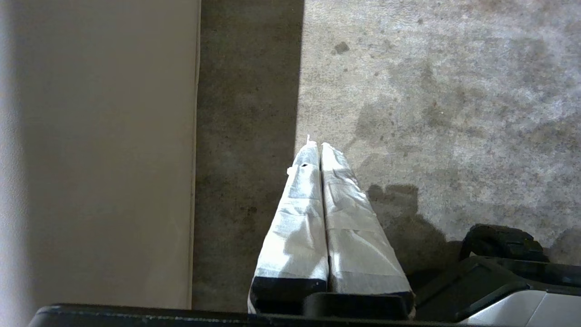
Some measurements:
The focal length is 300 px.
The surface at x=331, y=29 sits 51 centimetres from the camera.
The surface at x=243, y=46 has a depth from the camera of 52 centimetres.
The z-distance from the camera to the surface at x=482, y=212 is 54 centimetres.
The distance from the surface at x=243, y=46 to the surface at x=524, y=66 is 49 centimetres.
The surface at x=460, y=146 appears at a camera distance of 53 centimetres.
Measured from the camera, the surface at x=564, y=76 is 50 centimetres away.
From the lens, the surface at x=431, y=135 is about 53 centimetres away.
A straight line from the surface at x=564, y=76 to the surface at x=460, y=146 would be 21 centimetres long.
